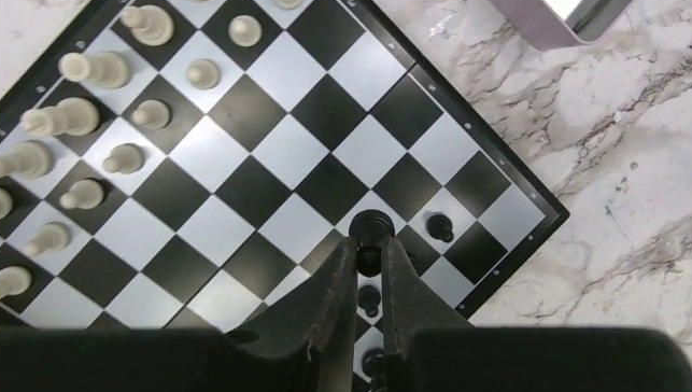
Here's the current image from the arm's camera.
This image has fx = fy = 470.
[request] Who's closer to the camera, the board seen at (288, 154) or the point at (203, 352)? Answer in a sentence.
[reply] When the board seen at (288, 154) and the point at (203, 352) are compared by distance to the camera, the closer is the point at (203, 352).
[request] Distance of the point at (554, 145) from the lens? Answer in centimetres. Roughly is fine. Answer in a sentence.
[reply] From the viewpoint of this photo, the point at (554, 145) is 30 centimeters away.
[request] how far away is the board seen at (288, 154) from the point at (235, 316)
Answer in centimetres. Roughly is fine. Answer in a sentence.
[reply] As the crow flies, the point at (235, 316) to the board seen at (288, 154) is 10 centimeters.
[request] which one closer to camera, the point at (121, 121) or the point at (461, 310)? Answer in a sentence.
[reply] From the camera's viewpoint, the closer of the point at (121, 121) and the point at (461, 310) is the point at (121, 121).
